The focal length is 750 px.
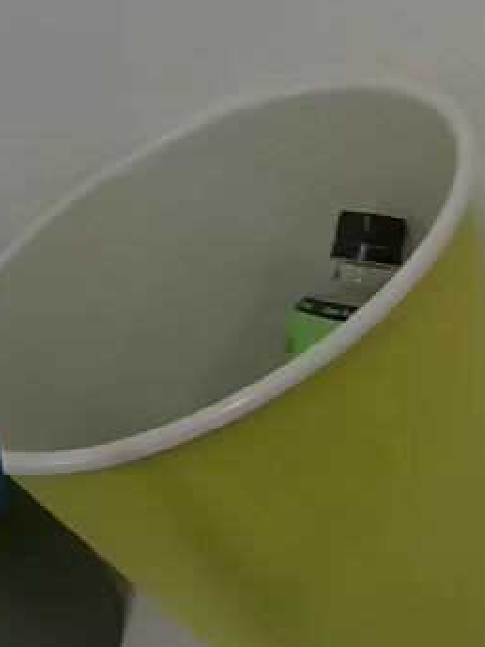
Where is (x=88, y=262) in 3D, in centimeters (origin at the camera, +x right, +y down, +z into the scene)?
(-7.4, -3.0, 36.4)

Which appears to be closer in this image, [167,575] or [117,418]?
[167,575]

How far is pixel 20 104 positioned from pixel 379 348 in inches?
9.40

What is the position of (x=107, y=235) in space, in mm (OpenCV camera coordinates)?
(-65, -43, 367)

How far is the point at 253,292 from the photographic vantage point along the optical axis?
15.75 inches

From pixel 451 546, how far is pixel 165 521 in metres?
0.10

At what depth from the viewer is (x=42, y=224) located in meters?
0.35

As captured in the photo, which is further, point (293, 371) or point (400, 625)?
point (400, 625)

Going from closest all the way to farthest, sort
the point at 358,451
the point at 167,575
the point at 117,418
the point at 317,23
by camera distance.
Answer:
1. the point at 358,451
2. the point at 167,575
3. the point at 317,23
4. the point at 117,418

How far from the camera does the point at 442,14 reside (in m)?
0.30

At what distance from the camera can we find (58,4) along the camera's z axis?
31.8cm

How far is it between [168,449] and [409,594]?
0.388ft

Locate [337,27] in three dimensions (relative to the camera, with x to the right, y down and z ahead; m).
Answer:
(0.041, -0.129, 0.313)

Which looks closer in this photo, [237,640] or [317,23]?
[237,640]

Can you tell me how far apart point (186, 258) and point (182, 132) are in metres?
0.07

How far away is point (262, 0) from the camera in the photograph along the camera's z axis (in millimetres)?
308

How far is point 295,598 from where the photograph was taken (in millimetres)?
253

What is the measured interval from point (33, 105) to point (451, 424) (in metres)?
0.24

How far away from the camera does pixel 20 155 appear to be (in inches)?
14.63

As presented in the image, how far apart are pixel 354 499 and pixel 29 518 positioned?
21.2cm

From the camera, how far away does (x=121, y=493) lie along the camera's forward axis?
21.0 cm

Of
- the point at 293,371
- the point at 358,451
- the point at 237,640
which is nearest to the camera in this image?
the point at 293,371

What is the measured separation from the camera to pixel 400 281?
0.640 ft
